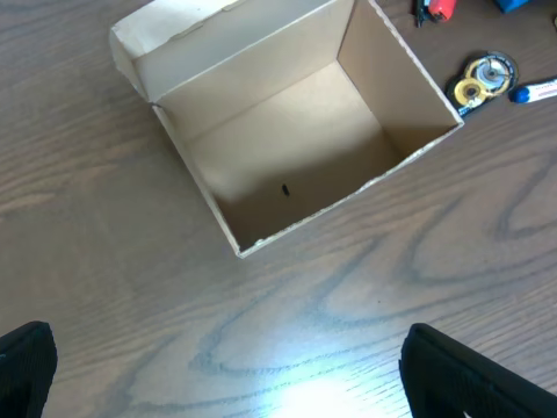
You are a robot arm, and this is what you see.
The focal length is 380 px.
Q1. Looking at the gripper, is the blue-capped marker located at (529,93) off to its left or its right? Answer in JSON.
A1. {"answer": "right"}

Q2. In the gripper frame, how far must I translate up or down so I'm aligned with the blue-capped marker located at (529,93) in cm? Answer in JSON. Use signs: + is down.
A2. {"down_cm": -1.6}

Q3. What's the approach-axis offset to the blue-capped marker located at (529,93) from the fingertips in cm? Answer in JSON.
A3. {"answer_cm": 29.4}

